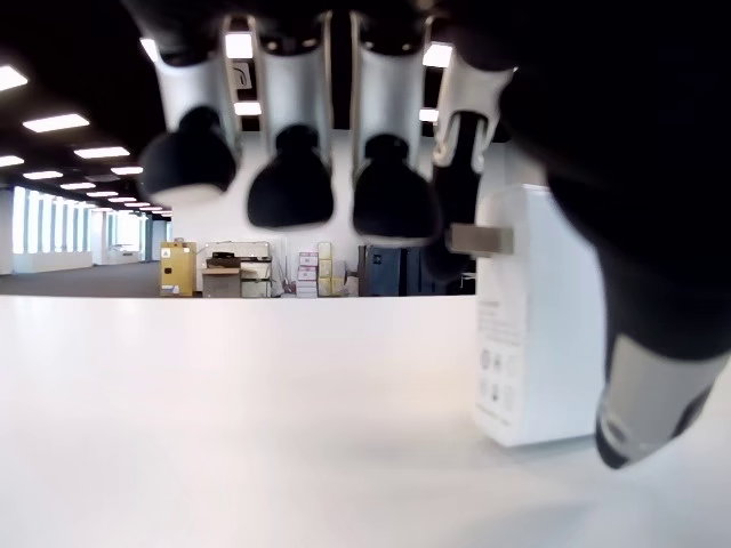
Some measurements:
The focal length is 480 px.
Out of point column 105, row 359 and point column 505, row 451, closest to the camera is point column 505, row 451.
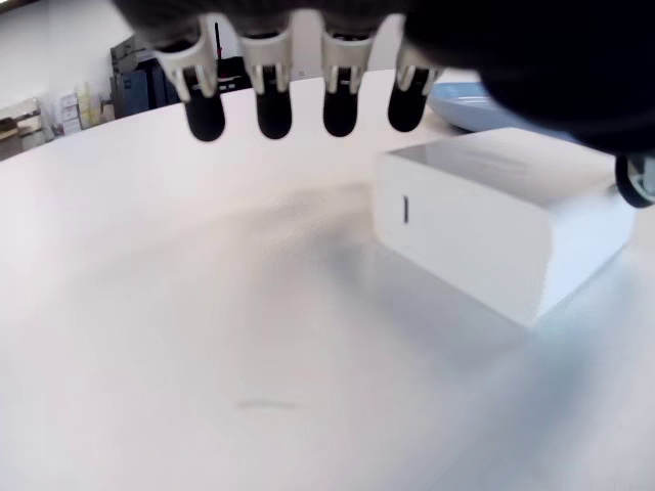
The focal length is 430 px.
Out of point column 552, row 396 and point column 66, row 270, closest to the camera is point column 552, row 396.
